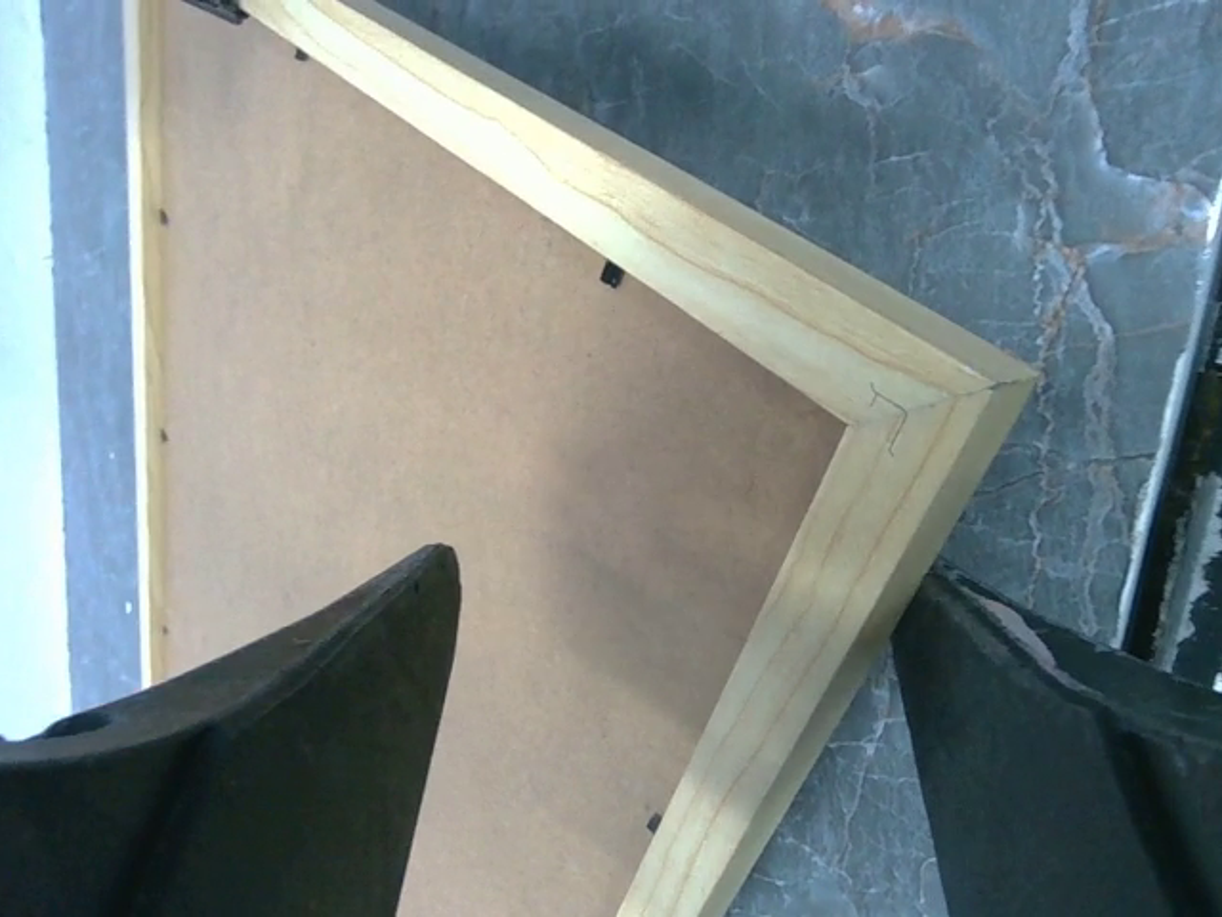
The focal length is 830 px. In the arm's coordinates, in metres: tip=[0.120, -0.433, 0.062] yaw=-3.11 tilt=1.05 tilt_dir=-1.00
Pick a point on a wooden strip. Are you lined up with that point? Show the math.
Wooden strip: pixel (821, 323)
Spot straight below the gripper: (750, 548)
Error right in the image ≈ 0.035 m
Error up in the image ≈ 0.039 m
Image right, in the arm's axes = (cos(yaw), sin(yaw)) = (cos(-3.11), sin(-3.11)) = (-1.000, -0.032)
Image up, in the arm's axes = (-sin(yaw), cos(yaw)) = (0.032, -1.000)
Move = error right × image right + error up × image up = 0.035 × (-1.000, -0.032) + 0.039 × (0.032, -1.000) = (-0.034, -0.040) m
New position = tip + move = (0.120, -0.433) + (-0.034, -0.040) = (0.086, -0.473) m
Length of the move = √((-0.034)² + (-0.040)²) = 0.052 m
Lined up (within 0.02 m)? 0.052 ≥ 0.02, so no
